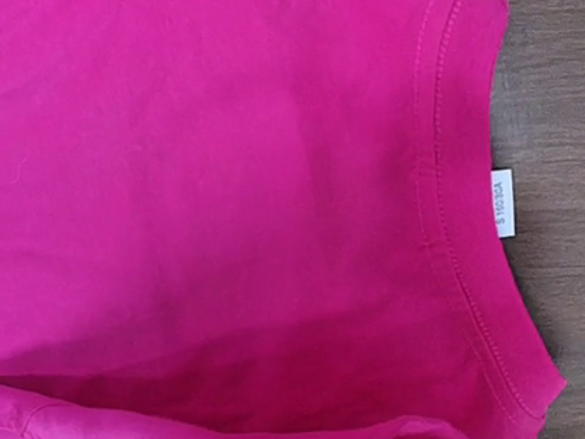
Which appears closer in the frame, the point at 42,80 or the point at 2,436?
the point at 42,80

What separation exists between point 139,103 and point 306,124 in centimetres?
7.3

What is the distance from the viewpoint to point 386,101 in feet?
0.530

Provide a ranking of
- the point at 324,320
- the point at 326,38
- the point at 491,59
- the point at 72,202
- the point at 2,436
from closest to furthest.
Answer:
the point at 491,59 → the point at 326,38 → the point at 324,320 → the point at 72,202 → the point at 2,436

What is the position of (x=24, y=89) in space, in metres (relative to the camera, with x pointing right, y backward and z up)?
(-0.132, -0.207, 0.068)

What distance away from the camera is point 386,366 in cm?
18.1

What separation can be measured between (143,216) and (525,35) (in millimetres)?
170

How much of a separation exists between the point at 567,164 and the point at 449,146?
0.155 ft

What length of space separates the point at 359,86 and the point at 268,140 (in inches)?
1.56

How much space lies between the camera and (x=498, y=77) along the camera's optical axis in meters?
0.158

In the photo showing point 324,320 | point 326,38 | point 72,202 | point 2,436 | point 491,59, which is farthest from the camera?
point 2,436

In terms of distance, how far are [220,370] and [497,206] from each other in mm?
135

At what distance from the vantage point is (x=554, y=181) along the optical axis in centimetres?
15.7

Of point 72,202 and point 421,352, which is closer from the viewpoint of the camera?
point 421,352

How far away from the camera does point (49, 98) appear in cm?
20.2

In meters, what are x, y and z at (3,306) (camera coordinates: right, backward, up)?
(-0.167, -0.238, -0.049)

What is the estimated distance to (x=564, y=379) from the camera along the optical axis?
166mm

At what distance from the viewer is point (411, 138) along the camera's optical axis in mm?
163

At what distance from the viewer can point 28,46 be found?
201 millimetres

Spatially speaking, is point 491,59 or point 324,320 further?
point 324,320

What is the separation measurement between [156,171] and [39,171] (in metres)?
0.069

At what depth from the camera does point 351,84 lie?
16.4 cm

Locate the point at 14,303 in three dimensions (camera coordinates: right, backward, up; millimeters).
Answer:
(-157, -234, -47)
